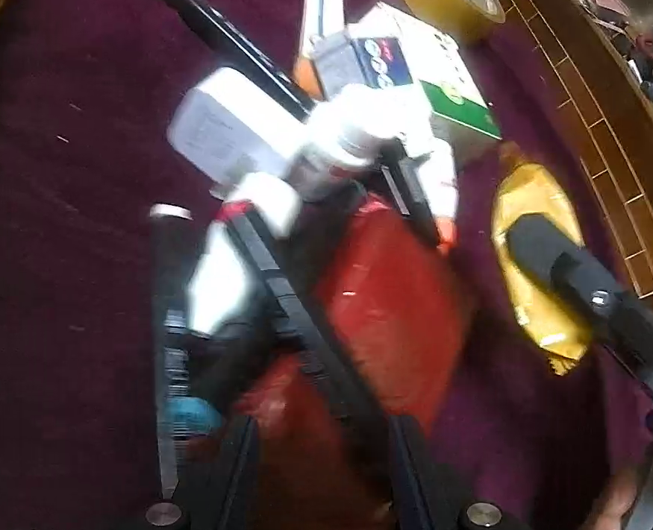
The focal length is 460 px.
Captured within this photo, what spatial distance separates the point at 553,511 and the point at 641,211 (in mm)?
848

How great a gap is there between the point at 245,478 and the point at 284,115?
136 millimetres

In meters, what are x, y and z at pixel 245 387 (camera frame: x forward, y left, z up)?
(0.143, 0.026, -0.039)

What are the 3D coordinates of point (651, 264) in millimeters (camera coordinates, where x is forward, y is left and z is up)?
(805, -697, 20)

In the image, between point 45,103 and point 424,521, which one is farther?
point 45,103

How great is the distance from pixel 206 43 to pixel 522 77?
0.396 metres

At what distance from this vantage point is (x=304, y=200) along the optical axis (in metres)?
0.195

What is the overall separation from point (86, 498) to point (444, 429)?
0.158m

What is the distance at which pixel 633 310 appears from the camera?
4.86 inches

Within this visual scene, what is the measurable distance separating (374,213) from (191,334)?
102mm

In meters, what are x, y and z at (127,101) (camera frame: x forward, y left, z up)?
(0.179, 0.086, 0.074)

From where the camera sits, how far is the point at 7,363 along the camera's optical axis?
11.6 centimetres

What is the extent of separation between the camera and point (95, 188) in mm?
157

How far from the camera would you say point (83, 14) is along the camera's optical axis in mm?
183

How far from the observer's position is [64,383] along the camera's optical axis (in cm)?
12.5

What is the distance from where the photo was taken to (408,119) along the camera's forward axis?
8.56 inches

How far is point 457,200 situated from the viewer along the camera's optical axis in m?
0.285

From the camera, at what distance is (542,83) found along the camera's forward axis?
50.4 cm

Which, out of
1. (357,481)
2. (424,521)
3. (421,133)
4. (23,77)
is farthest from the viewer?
(421,133)

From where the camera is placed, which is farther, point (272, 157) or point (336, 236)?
point (336, 236)

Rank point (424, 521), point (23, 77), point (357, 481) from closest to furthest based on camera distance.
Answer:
1. point (424, 521)
2. point (357, 481)
3. point (23, 77)

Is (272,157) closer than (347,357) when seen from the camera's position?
No

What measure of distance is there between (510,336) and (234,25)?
24.6 centimetres
